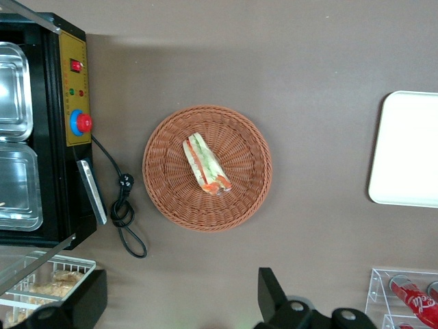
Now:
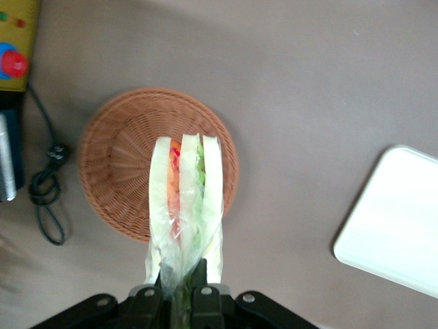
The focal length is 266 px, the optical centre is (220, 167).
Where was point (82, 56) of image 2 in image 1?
[125, 103]
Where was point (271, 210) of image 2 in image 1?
[305, 177]
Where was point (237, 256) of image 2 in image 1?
[289, 224]
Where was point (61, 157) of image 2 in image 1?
[129, 184]
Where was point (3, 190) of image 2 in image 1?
[98, 217]
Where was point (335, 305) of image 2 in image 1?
[388, 244]
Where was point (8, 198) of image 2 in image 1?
[103, 222]
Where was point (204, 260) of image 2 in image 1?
moved
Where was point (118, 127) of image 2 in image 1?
[166, 147]
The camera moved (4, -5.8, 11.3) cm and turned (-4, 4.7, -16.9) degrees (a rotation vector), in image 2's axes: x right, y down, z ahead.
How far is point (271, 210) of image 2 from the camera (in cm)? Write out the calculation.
In image 1: (305, 177)
Lens distortion: small
Without the rotation = (305, 177) rotated by (4, -4.7, 16.9) degrees = (278, 179)
Parallax in y = 179 - 210 = -31 px
Pixels from centre = 179 - 167 = 12 px
Depth = (focal length * move down - pixels from centre * move ahead) / parallax = (266 * (-5.8) - 12 * 11.3) / (-31) = (-1542.8 - 135.6) / (-31) = -1678.4 / (-31) = 54.1 cm
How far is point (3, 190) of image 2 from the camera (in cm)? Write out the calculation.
In image 1: (98, 217)
Lens distortion: small
Without the rotation = (98, 217) rotated by (4, -4.7, 16.9) degrees = (65, 158)
Parallax in x = 65 - 3 = 62 px
Pixels from centre = 65 - 220 = -155 px
Depth = (focal length * move right - pixels from centre * move ahead) / parallax = (266 * 4 - (-155) * 11.3) / 62 = (1064 - (-1751.5)) / 62 = 2815.5 / 62 = 45.4 cm
